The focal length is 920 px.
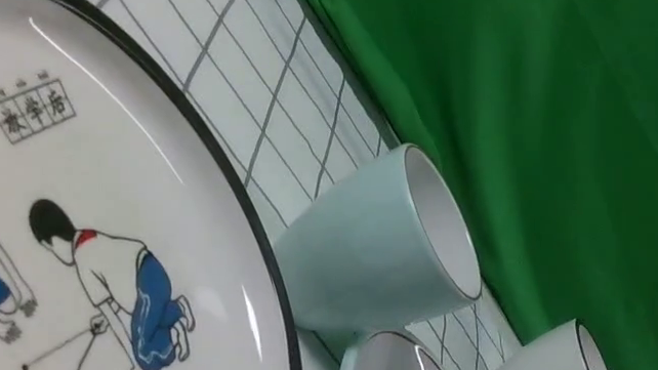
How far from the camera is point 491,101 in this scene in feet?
2.166

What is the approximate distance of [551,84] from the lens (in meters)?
0.652

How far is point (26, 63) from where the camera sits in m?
0.301

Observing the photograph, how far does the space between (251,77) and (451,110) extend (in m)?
0.224

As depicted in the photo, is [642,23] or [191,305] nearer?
[191,305]

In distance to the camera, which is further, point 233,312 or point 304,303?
point 304,303

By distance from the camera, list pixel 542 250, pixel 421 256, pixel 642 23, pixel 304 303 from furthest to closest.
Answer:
pixel 542 250, pixel 642 23, pixel 304 303, pixel 421 256

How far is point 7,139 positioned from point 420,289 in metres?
0.164

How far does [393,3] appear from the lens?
2.085 feet

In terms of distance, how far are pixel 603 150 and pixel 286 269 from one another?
35.7 cm

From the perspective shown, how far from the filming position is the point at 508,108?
663 mm

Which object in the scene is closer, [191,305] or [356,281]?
[191,305]

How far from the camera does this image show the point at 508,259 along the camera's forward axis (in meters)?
0.720

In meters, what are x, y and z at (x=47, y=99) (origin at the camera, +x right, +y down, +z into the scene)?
(-0.086, -0.026, 0.304)

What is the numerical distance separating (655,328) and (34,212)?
601 millimetres

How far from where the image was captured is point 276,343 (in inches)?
13.35

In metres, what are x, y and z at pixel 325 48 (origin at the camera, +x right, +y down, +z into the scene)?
(-0.002, -0.088, 0.608)

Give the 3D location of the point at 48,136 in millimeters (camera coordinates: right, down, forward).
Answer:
(-84, -15, 298)

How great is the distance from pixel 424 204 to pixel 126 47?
156 millimetres

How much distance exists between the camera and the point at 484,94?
65.8 centimetres

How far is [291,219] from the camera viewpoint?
449 millimetres

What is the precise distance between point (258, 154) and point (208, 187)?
0.320ft

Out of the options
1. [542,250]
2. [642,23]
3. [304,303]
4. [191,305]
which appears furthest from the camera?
[542,250]
